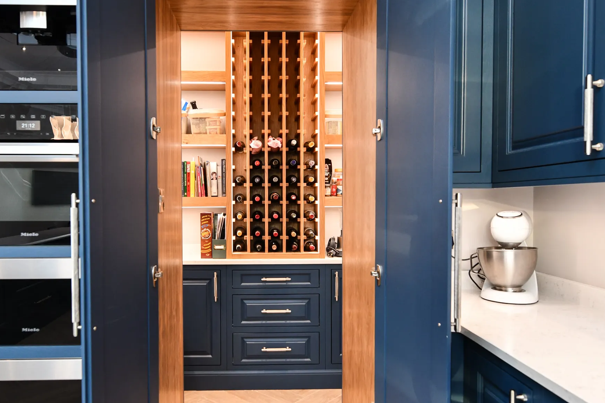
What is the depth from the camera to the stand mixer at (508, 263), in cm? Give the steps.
Edges: (506, 210), (508, 303)
Physical size parallel to the image plane ≈ 35.0 cm
Apparent size = √((508 - 506)² + (303 - 210)²) = 93 px
Focal length ≈ 410 px
Depth = focal length × physical size / apparent size = 410 × 35.0 / 93 = 154.3 cm
